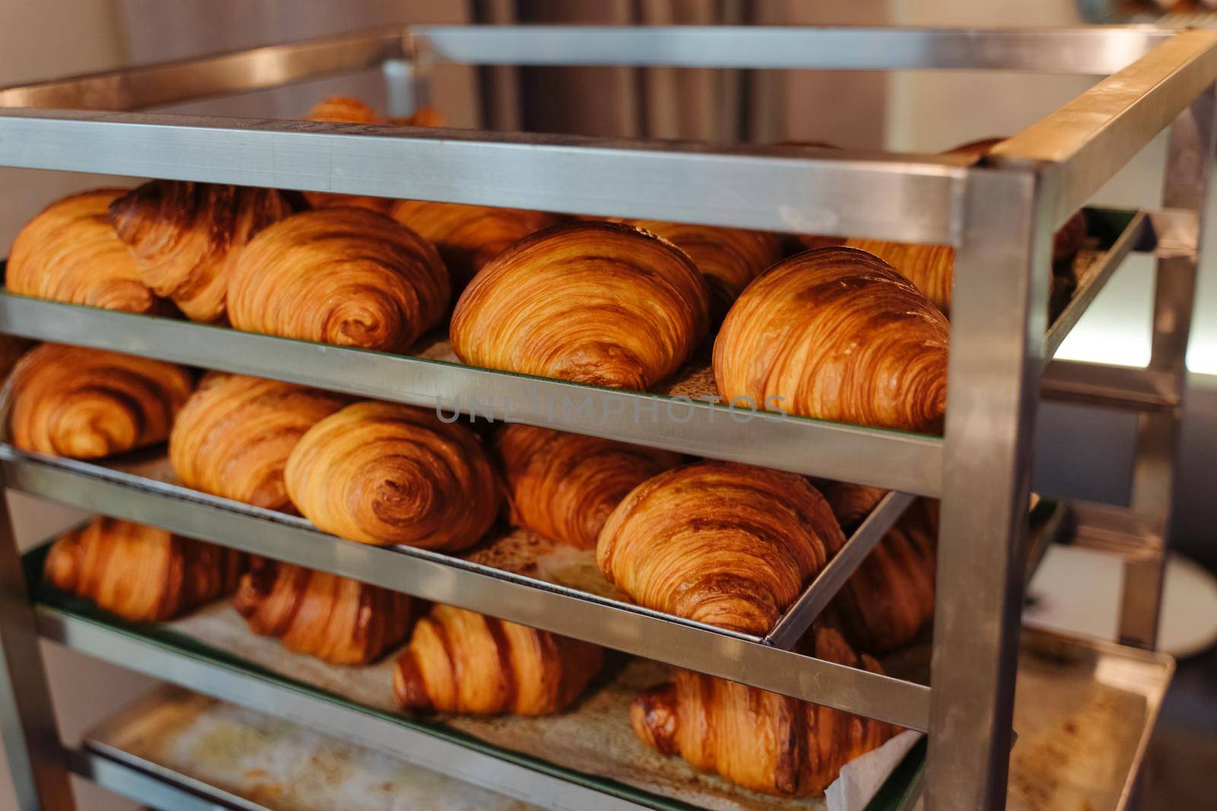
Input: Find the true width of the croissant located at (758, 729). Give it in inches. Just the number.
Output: 3
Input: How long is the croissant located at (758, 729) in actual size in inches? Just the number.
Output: 5
